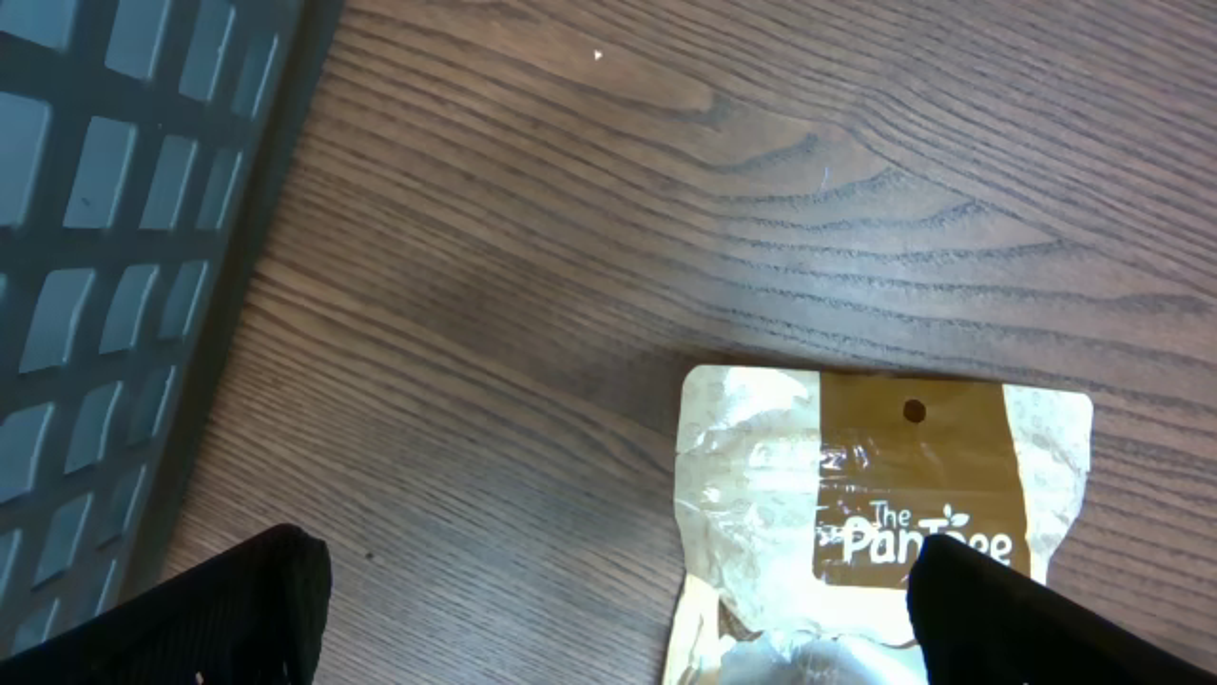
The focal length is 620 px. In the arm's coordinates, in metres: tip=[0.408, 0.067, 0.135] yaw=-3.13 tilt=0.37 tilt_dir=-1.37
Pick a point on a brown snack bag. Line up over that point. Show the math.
Brown snack bag: at (839, 465)
Spot straight below the gripper: (634, 398)
Error right in the picture ~ 0.064 m
Error up in the picture ~ -0.012 m
Picture right, in the arm's axes = (cos(yaw), sin(yaw)) = (cos(-3.13), sin(-3.13)) = (-1.000, -0.012)
Picture up, in the arm's axes = (-sin(yaw), cos(yaw)) = (0.012, -1.000)
Move = error right * picture right + error up * picture up = 0.064 * (-1.000, -0.012) + (-0.012) * (0.012, -1.000) = (-0.064, 0.011) m
Target = tip + move = (0.408, 0.067) + (-0.064, 0.011) = (0.344, 0.078) m
Length of the move = sqrt((-0.064)**2 + 0.011**2) = 0.065 m
Lined up before the move (within 0.02 m)? 0.065 >= 0.02, so no
